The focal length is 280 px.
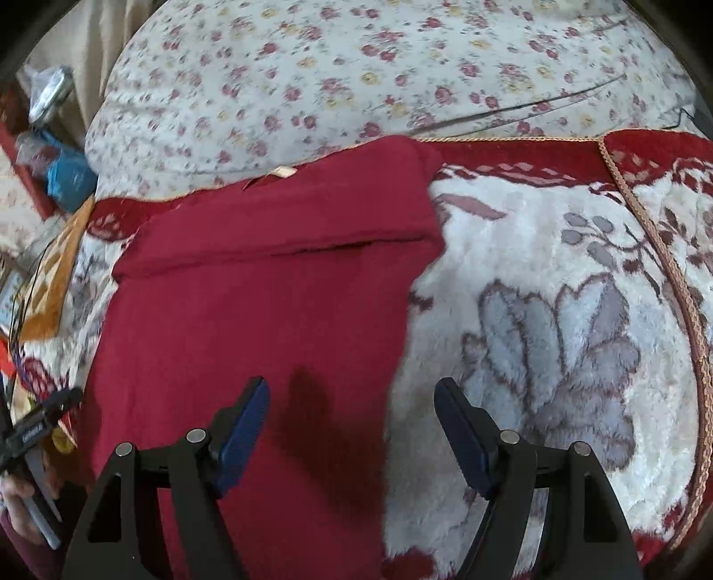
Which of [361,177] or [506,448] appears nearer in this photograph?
[506,448]

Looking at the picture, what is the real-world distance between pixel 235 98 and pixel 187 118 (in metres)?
0.135

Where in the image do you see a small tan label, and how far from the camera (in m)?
(280, 171), 0.330 m

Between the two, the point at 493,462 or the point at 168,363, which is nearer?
the point at 493,462

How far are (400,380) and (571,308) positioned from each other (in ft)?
0.380

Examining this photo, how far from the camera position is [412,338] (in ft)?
0.470

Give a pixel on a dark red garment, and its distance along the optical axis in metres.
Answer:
(267, 312), 0.183 metres

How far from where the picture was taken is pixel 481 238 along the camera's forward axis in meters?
0.178

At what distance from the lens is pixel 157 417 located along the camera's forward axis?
0.162 meters

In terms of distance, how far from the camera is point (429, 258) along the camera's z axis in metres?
0.165

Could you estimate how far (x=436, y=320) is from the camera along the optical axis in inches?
5.72

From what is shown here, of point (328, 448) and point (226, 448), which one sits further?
point (328, 448)

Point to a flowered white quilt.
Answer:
(379,67)

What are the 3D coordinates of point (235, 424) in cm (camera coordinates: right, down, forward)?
(-3.8, 3.8, 7.8)

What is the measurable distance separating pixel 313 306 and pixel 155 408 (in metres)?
0.155

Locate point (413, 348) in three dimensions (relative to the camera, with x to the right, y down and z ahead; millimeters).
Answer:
(32, 22, 140)

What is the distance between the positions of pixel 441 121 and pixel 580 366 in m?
0.340

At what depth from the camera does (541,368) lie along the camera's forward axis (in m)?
0.118

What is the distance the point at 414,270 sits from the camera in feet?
0.525

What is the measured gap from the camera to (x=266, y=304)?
0.186 meters
